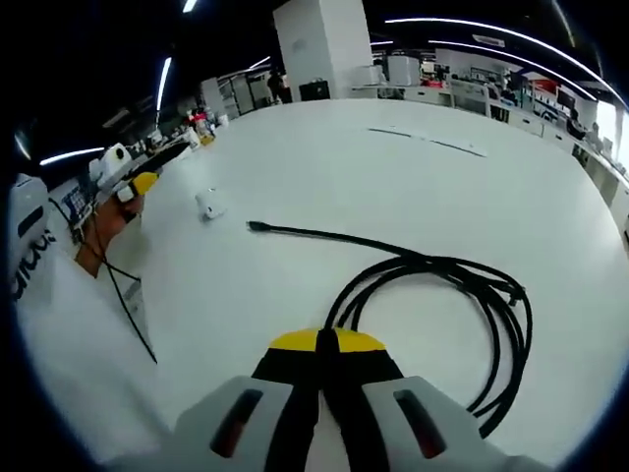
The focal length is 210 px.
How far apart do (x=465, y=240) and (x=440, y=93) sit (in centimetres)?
233.6

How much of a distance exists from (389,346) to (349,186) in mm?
208

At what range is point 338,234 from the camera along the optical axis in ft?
0.673

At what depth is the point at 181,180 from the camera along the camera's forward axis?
50.1 cm

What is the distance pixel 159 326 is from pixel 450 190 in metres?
0.386

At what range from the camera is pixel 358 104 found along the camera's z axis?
31.67 inches

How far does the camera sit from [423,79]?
6.334ft

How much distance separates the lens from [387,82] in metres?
2.077

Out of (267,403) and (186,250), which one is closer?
(267,403)

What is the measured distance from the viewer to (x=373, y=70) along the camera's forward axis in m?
1.995

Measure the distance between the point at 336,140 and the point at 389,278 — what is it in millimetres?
376

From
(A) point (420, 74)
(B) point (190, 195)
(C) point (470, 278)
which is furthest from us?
(A) point (420, 74)

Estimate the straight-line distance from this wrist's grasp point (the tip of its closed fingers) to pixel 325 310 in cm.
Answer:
2.7

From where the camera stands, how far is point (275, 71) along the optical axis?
277.4 centimetres

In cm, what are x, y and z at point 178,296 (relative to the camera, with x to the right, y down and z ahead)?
(-16.5, 6.3, 18.3)

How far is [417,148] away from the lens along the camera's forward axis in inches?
13.34

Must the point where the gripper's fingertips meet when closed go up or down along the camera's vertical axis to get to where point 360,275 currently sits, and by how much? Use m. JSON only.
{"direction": "up", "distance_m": 0.027}

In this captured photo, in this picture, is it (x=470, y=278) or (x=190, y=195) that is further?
(x=190, y=195)

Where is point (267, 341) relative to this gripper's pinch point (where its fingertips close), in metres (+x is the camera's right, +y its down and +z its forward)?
(-0.055, 0.021, 0.011)

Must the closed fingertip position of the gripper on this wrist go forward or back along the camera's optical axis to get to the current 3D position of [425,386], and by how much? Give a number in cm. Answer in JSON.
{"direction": "back", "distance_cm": 7.7}

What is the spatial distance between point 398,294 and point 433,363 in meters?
0.061

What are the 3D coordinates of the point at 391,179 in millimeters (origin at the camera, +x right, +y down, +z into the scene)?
(91, -84, 269)

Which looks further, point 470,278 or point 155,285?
point 155,285

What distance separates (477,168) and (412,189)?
0.155 meters

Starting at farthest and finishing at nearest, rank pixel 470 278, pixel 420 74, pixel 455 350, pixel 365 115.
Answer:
pixel 420 74
pixel 365 115
pixel 470 278
pixel 455 350

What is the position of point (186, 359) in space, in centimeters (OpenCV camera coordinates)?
(-12.3, 10.5, 13.0)

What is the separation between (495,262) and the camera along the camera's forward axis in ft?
0.477
